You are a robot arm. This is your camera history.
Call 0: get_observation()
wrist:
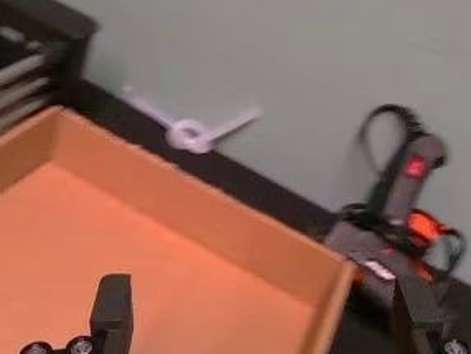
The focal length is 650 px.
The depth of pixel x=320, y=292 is 14.7 inches.
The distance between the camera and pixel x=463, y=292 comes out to 16.8 inches.
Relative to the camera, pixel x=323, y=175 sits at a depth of 17.6 inches.
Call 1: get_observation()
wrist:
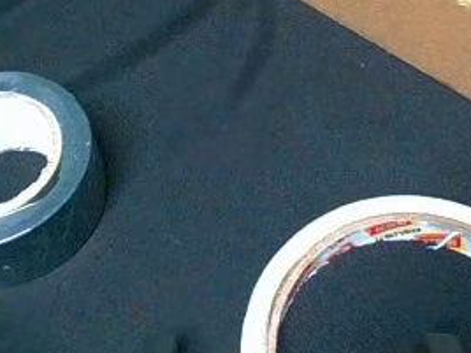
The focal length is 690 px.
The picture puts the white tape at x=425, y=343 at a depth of 6.8 inches.
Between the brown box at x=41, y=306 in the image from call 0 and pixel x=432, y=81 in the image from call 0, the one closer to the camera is the brown box at x=41, y=306 in the image from call 0.
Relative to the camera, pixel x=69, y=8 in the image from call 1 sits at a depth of 10.1 inches.
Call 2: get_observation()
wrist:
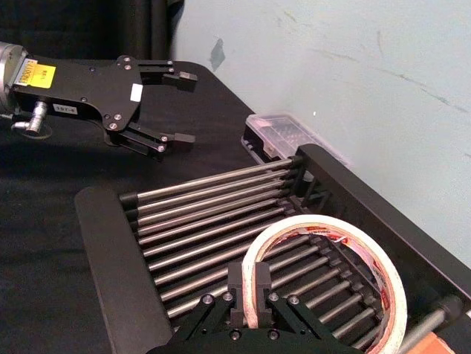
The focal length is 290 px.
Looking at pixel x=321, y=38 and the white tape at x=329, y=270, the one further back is pixel x=321, y=38.
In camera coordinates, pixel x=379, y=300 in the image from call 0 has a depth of 14.5 inches.
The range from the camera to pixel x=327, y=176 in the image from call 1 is 8.3 inches.
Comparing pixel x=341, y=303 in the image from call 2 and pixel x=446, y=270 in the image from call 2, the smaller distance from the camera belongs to pixel x=446, y=270 in the image from call 2.
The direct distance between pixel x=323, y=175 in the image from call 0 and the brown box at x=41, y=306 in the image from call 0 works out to 8.1 inches.
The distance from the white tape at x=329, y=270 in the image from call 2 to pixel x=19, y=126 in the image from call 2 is 12.5 inches.
